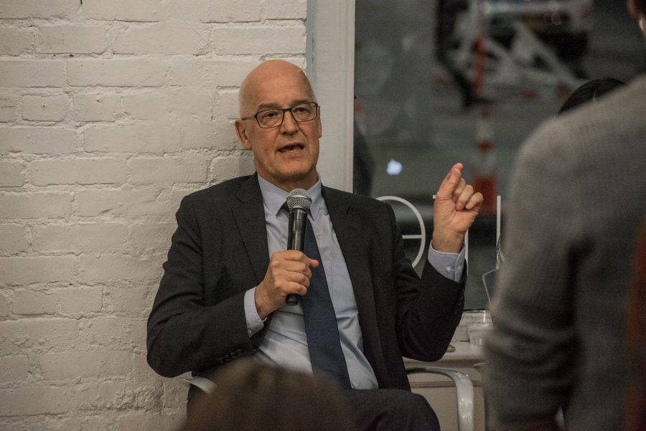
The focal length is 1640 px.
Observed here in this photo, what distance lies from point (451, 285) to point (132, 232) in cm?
116

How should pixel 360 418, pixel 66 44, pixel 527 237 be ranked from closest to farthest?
1. pixel 527 237
2. pixel 360 418
3. pixel 66 44

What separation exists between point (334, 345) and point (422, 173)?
143cm

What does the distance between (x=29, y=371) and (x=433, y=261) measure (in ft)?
4.70

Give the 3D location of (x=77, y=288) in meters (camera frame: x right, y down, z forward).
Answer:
(-0.76, 0.23, 5.11)

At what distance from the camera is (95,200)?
5094 millimetres

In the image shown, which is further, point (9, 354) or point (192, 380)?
point (9, 354)

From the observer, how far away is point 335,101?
5629mm

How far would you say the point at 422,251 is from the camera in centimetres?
582

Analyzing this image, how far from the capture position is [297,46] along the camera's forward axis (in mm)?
5148

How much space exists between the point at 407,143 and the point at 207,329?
5.50ft

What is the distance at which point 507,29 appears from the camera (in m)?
5.73

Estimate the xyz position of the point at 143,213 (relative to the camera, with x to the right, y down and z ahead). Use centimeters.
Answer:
(-56, -1, 514)

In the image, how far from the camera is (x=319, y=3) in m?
5.52

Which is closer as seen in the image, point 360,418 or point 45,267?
point 360,418

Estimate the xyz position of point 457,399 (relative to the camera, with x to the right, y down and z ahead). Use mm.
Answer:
(347, 473, 4234)

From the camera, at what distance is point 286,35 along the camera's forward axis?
5.14 m

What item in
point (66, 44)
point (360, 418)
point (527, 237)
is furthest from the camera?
point (66, 44)

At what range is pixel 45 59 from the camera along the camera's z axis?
4969 mm

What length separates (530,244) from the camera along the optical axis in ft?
6.53

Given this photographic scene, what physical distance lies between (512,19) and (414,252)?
35.0 inches

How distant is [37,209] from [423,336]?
129 cm
